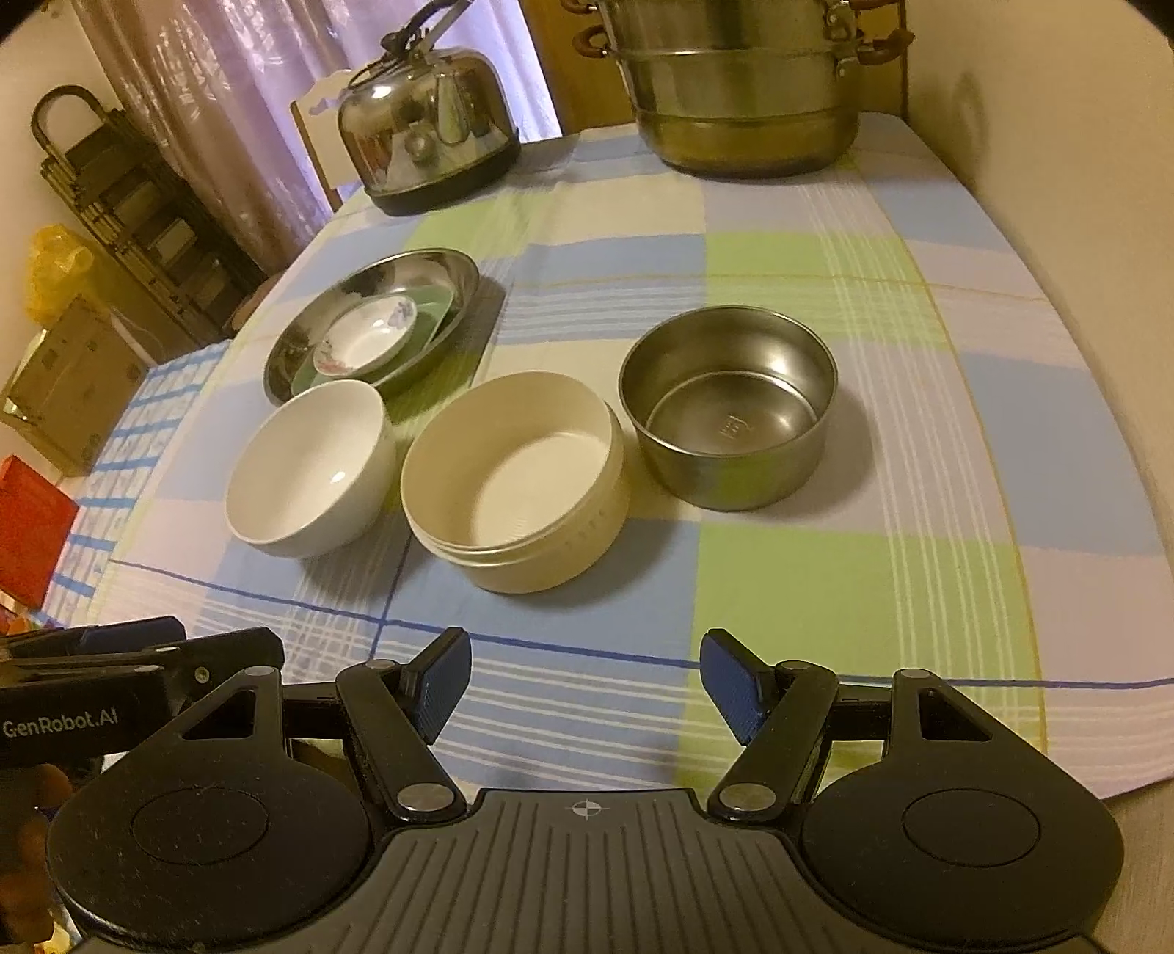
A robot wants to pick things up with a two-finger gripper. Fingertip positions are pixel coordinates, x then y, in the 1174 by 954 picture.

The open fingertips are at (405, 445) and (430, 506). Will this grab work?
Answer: No

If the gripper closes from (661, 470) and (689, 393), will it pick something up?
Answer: No

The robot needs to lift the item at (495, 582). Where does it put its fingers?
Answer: [[409, 575], [478, 524]]

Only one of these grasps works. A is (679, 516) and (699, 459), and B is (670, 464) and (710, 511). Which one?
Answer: A

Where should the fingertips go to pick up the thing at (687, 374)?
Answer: [[790, 415], [861, 432]]

